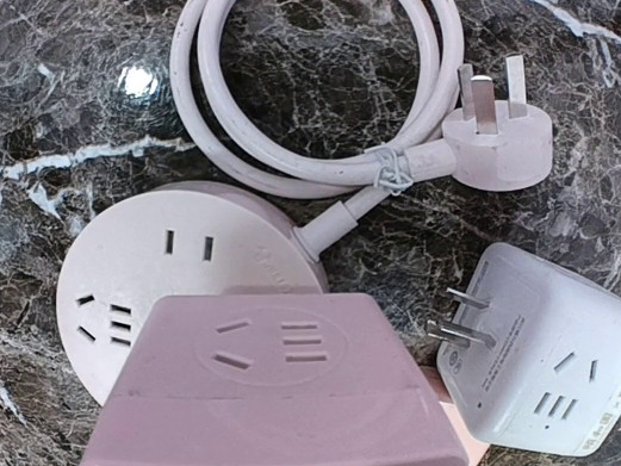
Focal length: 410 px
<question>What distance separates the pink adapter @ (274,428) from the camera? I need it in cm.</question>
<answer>5.6 cm</answer>
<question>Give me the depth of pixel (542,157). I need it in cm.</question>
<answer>10.6 cm</answer>
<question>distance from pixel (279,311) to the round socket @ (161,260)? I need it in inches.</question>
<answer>2.0 in</answer>
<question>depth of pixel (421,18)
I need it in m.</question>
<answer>0.128 m</answer>
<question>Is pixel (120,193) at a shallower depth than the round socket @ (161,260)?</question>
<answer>no</answer>
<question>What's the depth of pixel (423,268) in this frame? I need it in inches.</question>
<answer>6.0 in</answer>
